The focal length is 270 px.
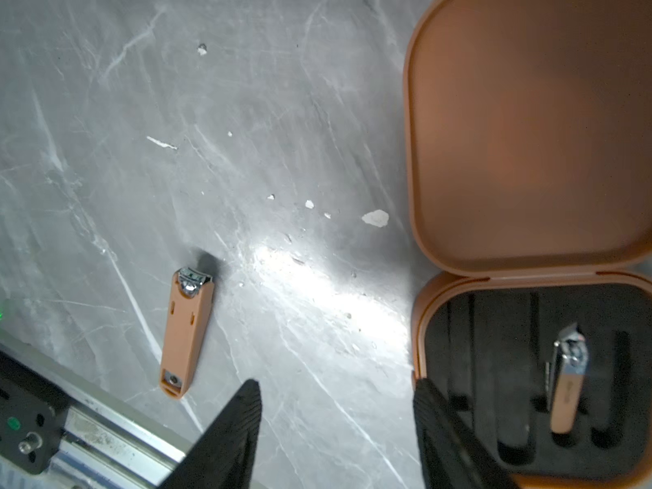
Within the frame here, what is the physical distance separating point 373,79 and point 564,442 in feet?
0.633

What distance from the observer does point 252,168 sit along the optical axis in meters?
0.148

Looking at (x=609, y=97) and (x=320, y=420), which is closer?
(x=609, y=97)

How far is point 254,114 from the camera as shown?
5.57 inches

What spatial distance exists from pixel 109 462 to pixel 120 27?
27.8 cm

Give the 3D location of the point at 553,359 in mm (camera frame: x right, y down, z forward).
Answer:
(107, 51, 131)

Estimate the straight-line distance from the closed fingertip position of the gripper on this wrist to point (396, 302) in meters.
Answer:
0.069

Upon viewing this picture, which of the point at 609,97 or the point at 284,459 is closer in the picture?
the point at 609,97

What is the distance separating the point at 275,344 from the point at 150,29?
17.5 cm

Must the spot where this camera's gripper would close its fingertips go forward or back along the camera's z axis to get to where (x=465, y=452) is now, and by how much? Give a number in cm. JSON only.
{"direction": "back", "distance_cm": 3.1}

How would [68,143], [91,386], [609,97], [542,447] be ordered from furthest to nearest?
[91,386], [68,143], [542,447], [609,97]

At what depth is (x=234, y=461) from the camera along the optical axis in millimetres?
84

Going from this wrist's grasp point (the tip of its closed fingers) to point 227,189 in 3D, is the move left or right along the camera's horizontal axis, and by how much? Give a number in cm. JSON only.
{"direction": "left", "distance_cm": 5.5}

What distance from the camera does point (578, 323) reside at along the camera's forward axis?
0.126 metres

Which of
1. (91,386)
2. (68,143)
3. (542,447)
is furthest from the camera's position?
(91,386)

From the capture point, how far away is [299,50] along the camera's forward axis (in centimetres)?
13.2

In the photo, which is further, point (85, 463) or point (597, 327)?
point (85, 463)

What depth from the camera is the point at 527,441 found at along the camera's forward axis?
142 mm

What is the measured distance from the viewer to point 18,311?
195 mm

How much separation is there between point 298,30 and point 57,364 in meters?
0.263

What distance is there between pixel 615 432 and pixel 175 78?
278 mm

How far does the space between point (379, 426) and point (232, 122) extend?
0.604ft

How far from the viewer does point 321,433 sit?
0.576ft

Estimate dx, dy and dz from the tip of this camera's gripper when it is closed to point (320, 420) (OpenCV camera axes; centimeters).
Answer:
(-0.4, 5.4, 7.8)

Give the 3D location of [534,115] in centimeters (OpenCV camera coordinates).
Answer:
(8.5, -4.9, 11.2)

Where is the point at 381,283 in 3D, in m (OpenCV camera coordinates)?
(0.030, 0.019, 0.149)

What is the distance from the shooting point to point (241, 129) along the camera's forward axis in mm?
144
